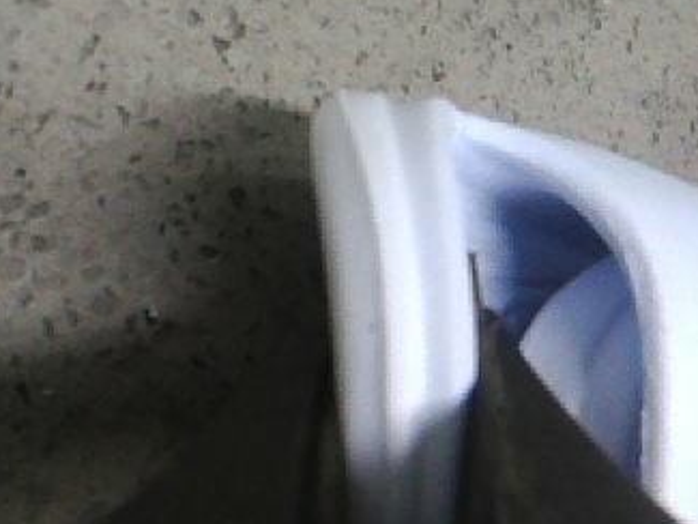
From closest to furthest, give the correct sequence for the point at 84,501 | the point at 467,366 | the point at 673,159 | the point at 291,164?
the point at 467,366 → the point at 84,501 → the point at 291,164 → the point at 673,159

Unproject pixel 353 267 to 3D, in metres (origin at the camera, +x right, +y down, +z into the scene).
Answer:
(0.000, 0.001, 0.110)

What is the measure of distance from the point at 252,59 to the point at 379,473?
7.2 centimetres

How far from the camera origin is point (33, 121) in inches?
5.12

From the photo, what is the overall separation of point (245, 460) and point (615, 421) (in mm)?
79

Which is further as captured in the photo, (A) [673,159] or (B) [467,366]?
(A) [673,159]

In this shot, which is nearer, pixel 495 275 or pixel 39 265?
pixel 39 265

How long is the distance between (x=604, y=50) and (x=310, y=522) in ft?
0.499

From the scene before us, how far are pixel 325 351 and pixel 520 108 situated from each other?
9.5 centimetres

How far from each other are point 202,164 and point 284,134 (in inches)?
0.60

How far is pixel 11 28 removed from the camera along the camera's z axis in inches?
5.12

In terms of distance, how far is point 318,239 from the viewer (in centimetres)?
15.6

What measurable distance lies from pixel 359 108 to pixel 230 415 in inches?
1.62

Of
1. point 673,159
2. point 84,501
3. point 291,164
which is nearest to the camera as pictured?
point 84,501

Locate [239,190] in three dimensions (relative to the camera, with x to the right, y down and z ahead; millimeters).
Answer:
(-15, -10, 148)

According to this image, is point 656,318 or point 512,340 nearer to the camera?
point 512,340

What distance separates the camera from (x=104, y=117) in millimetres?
136

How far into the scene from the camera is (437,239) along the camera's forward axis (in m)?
0.111

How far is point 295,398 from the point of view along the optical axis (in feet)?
0.323

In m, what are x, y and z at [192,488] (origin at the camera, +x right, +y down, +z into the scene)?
(-0.012, 0.017, 0.082)

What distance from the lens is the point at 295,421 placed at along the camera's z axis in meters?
0.094

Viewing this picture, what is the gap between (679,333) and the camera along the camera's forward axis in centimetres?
14.1

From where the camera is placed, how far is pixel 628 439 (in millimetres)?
148
